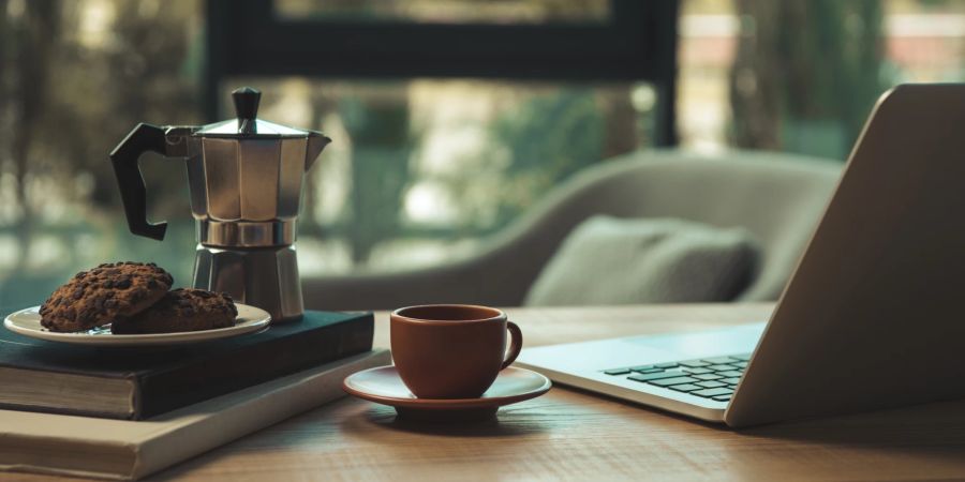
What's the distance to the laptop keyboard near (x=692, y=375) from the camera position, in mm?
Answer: I'd estimate 1311mm.
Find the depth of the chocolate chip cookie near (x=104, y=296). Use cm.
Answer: It's 114.9cm away.
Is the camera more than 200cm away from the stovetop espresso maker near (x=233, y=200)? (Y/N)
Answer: N
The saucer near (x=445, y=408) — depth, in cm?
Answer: I'd say 118.2cm.
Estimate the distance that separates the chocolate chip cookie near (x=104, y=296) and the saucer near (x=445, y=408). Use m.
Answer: Just about 0.233m.
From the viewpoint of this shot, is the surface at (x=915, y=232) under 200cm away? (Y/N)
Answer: Y
